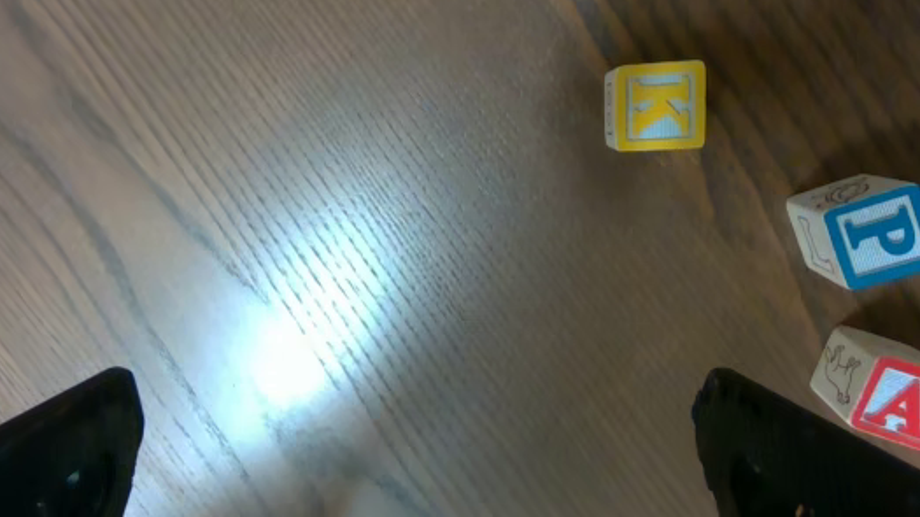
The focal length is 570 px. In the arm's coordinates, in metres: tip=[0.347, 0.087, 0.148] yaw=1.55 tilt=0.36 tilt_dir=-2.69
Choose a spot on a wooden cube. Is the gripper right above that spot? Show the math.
Wooden cube: pixel (885, 386)
Where the gripper would land: (472, 232)
Error right in the picture ≈ 0.149 m
Error up in the picture ≈ -0.043 m
Picture right, in the arm's axes = (cos(yaw), sin(yaw)) = (cos(1.55), sin(1.55)) = (0.021, 1.000)
Picture up, in the arm's axes = (-sin(yaw), cos(yaw)) = (-1.000, 0.021)
Move = error right × picture right + error up × picture up = 0.149 × (0.021, 1.000) + (-0.043) × (-1.000, 0.021) = (0.046, 0.148) m
Goal = tip + move = (0.347, 0.087) + (0.046, 0.148) = (0.393, 0.235) m
Distance to move = √(0.046² + 0.148²) = 0.155 m
Lined up (within 0.02 m)? 0.155 ≥ 0.02, so no
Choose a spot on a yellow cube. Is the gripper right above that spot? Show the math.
Yellow cube: pixel (651, 90)
Where the gripper would land: (472, 232)
Error right in the picture ≈ 0.064 m
Error up in the picture ≈ 0.059 m
Picture right, in the arm's axes = (cos(yaw), sin(yaw)) = (cos(1.55), sin(1.55)) = (0.021, 1.000)
Picture up, in the arm's axes = (-sin(yaw), cos(yaw)) = (-1.000, 0.021)
Move = error right × picture right + error up × picture up = 0.064 × (0.021, 1.000) + 0.059 × (-1.000, 0.021) = (-0.058, 0.065) m
Goal = tip + move = (0.347, 0.087) + (-0.058, 0.065) = (0.289, 0.152) m
Distance to move = √((-0.058)² + 0.065²) = 0.087 m
Lined up (within 0.02 m)? 0.087 ≥ 0.02, so no
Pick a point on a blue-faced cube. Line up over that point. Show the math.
Blue-faced cube: pixel (861, 225)
Where the gripper would land: (472, 232)
Error right in the picture ≈ 0.135 m
Error up in the picture ≈ 0.015 m
Picture right, in the arm's axes = (cos(yaw), sin(yaw)) = (cos(1.55), sin(1.55)) = (0.021, 1.000)
Picture up, in the arm's axes = (-sin(yaw), cos(yaw)) = (-1.000, 0.021)
Move = error right × picture right + error up × picture up = 0.135 × (0.021, 1.000) + 0.015 × (-1.000, 0.021) = (-0.012, 0.135) m
Goal = tip + move = (0.347, 0.087) + (-0.012, 0.135) = (0.335, 0.222) m
Distance to move = √((-0.012)² + 0.135²) = 0.136 m
Already lined up (within 0.02 m)? 0.136 ≥ 0.02, so no
